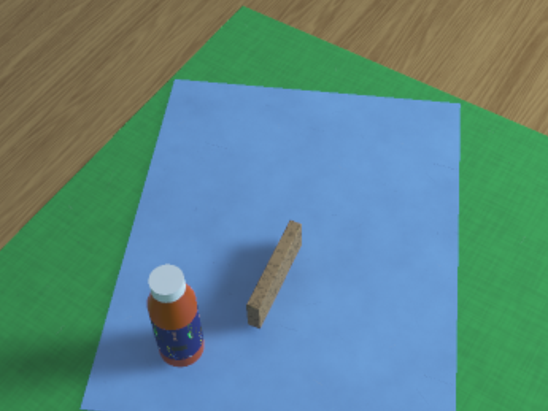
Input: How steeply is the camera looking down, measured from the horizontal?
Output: approximately 54°
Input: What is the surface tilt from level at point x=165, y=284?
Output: approximately 1°
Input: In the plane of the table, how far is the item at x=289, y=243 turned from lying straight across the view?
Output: approximately 67°
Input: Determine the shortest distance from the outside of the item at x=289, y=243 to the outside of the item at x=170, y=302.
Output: approximately 45 millimeters
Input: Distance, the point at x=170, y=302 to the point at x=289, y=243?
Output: approximately 160 millimeters
